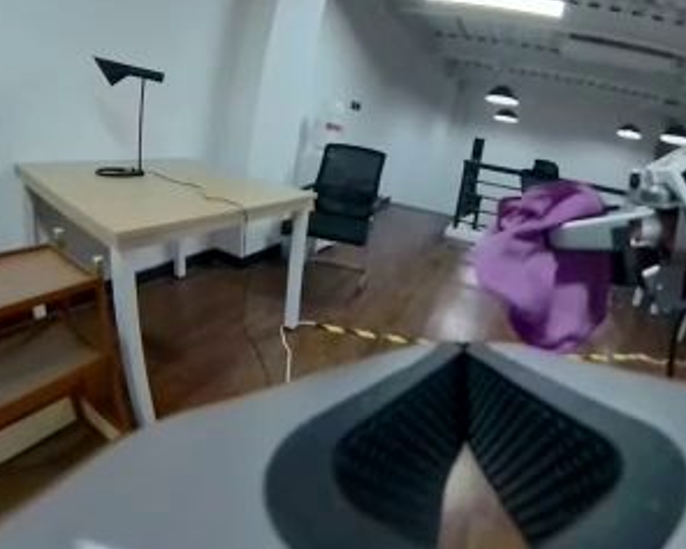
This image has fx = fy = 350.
Is pixel (x=297, y=211) out past 4 feet from the camera? Reply YES or NO.
YES
Which is closer: the cloth at (x=536, y=262), pixel (x=265, y=72)?
Pretty sure it's the cloth at (x=536, y=262).
distance from camera to pixel (x=353, y=188)?
Around 7 feet.
Which is the more distant of pixel (x=432, y=70) and pixel (x=258, y=103)?
Pixel (x=432, y=70) is deeper.
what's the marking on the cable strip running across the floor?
It has yellow and black stripes.
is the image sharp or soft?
Soft and a bit blurry
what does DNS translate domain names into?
IP addresses
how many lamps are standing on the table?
There is one lamp on the table.
